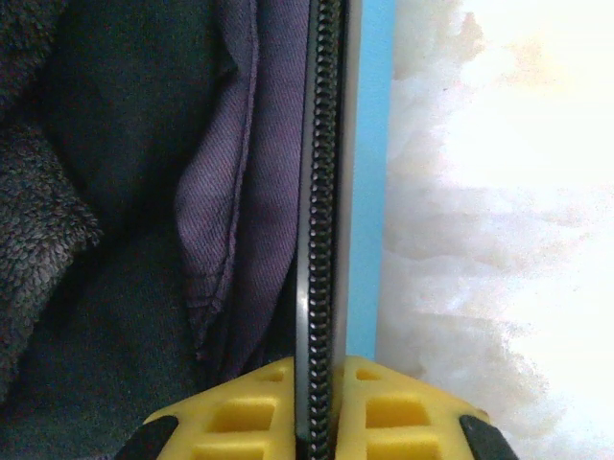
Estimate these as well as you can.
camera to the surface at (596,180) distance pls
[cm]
13.6cm or so.
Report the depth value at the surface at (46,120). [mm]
Approximately 114mm.
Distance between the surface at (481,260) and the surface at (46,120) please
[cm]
Around 15.7cm, point to point.
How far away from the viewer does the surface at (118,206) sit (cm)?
Estimated at 11.5cm.
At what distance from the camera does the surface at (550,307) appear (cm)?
13.5cm or so.
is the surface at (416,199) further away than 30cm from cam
No.
